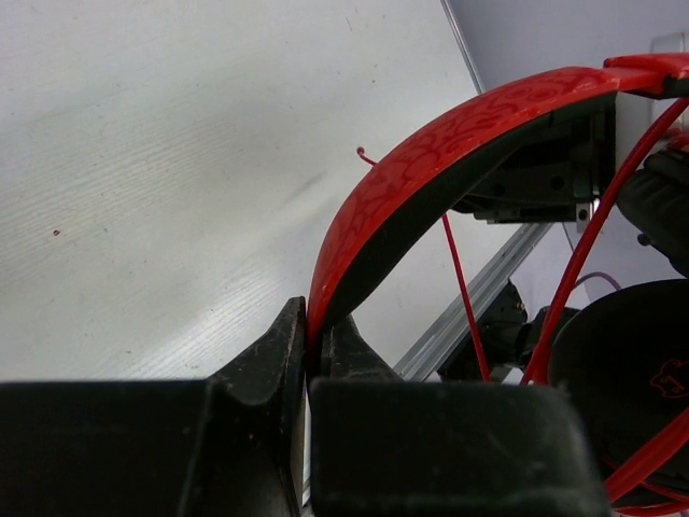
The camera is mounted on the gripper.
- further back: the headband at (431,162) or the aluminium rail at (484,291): The aluminium rail
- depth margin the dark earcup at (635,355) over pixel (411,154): 5.1 centimeters
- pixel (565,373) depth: 16.7 centimeters
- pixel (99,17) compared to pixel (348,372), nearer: Pixel (348,372)
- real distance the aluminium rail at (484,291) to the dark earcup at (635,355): 46.1 centimeters
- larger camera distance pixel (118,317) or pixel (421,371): Pixel (421,371)
